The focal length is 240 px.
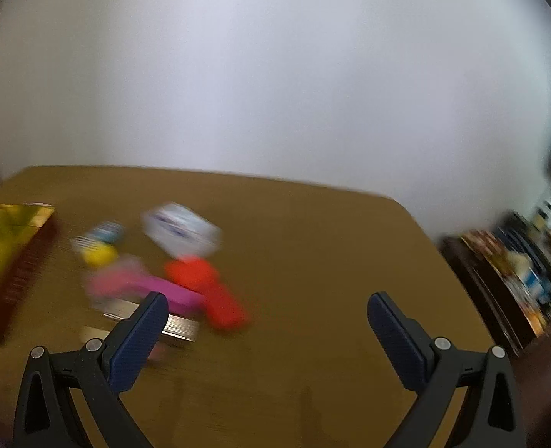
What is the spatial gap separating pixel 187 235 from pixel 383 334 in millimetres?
279

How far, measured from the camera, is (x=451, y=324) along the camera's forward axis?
0.28 metres

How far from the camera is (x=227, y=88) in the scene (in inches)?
17.75

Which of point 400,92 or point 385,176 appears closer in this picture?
point 400,92

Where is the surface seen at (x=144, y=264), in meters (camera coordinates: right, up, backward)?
(-0.171, -0.053, -0.277)

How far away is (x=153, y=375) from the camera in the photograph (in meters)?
0.17

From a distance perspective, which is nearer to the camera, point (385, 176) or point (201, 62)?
point (201, 62)

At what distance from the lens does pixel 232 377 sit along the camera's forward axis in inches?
7.42

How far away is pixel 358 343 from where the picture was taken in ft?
0.79

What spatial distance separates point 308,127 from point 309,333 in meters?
0.44

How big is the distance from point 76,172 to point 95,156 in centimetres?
7.6

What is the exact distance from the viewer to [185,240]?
311mm

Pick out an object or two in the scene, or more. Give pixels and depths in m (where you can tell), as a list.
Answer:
- magenta block (169, 291)
- cluttered dark shelf (520, 268)
- clear box (181, 229)
- red block (206, 283): 0.257 m
- empty gold-lined red tin (35, 256)

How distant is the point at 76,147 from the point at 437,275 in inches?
36.40

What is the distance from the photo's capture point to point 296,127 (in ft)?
1.69

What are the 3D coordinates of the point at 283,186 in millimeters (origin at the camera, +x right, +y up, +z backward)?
(19, 83, -530)

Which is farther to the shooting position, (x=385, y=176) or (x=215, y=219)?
(x=385, y=176)

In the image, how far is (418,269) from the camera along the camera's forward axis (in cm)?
37.3
